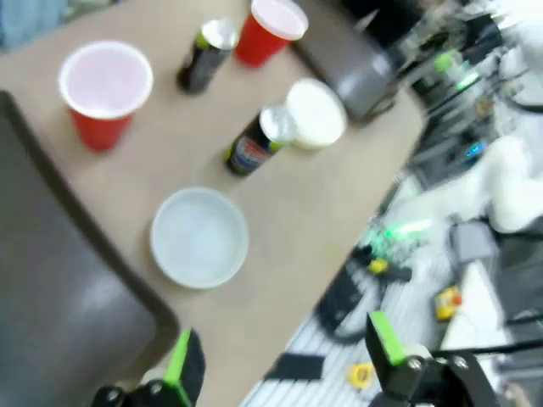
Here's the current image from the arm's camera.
<question>What's the camera's distance to the spot at pixel (387, 87)? Measure in cm. Digits only.</question>
<answer>59.0</answer>
<question>More than 52 cm between the camera and the spot at pixel (409, 326)? Answer yes or no.</question>
<answer>Yes</answer>
<question>How far are the spot at pixel (248, 355) and the spot at pixel (245, 100) from each other? Measure in cm. Digits only.</question>
<answer>35.8</answer>
<question>In this picture, how far from the camera is the spot at pixel (317, 123)? Measure in cm. Digits only.</question>
<answer>46.1</answer>
<question>which one closer to camera, the spot at pixel (371, 251) or the spot at pixel (257, 327)?</question>
<answer>spot at pixel (257, 327)</answer>
<question>Between the spot at pixel (248, 355) and the spot at pixel (245, 100), what's closest to the camera?</question>
<answer>spot at pixel (248, 355)</answer>
